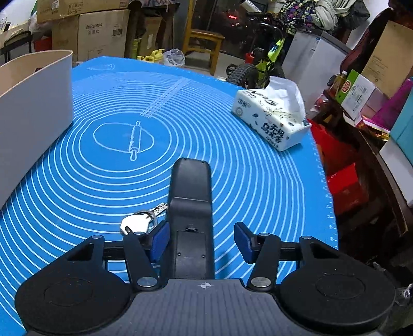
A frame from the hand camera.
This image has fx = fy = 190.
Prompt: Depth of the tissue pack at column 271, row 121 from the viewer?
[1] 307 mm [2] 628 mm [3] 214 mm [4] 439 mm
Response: 1

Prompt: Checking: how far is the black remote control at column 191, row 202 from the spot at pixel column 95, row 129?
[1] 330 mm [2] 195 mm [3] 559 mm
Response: 2

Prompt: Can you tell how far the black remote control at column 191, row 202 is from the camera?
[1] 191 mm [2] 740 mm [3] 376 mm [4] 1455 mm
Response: 1

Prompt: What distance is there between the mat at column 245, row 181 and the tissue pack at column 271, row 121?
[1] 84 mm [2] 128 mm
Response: 2

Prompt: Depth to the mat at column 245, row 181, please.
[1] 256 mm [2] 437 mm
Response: 1

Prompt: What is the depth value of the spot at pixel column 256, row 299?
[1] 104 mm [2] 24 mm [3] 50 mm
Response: 3

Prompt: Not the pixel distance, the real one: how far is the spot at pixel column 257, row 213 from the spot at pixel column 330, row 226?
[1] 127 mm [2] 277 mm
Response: 1

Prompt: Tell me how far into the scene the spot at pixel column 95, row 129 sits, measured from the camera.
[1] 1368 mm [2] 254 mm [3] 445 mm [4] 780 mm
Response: 2

